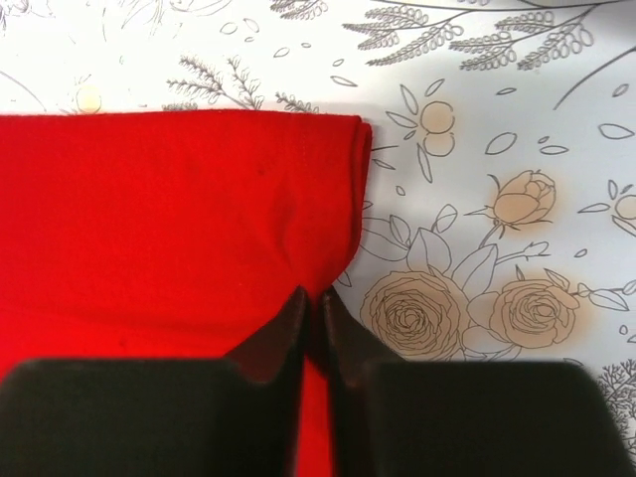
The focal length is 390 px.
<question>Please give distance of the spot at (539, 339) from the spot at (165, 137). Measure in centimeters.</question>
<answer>approx. 15.5 cm</answer>
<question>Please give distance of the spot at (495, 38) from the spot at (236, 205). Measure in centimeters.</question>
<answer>approx. 10.1 cm</answer>
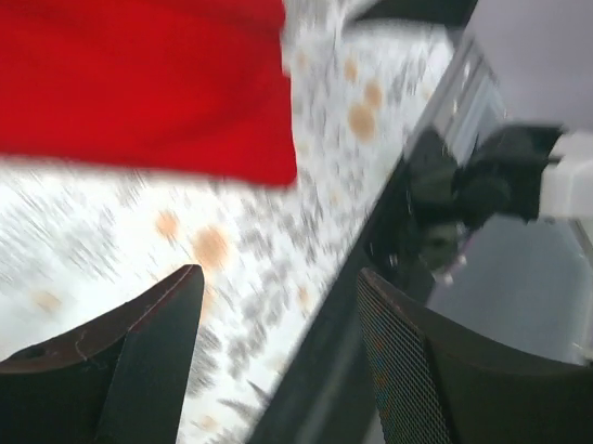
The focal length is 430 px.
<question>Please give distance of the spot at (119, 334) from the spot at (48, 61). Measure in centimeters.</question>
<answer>approx. 24.5 cm</answer>
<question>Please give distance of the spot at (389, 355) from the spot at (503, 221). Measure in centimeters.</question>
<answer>approx. 57.9 cm</answer>
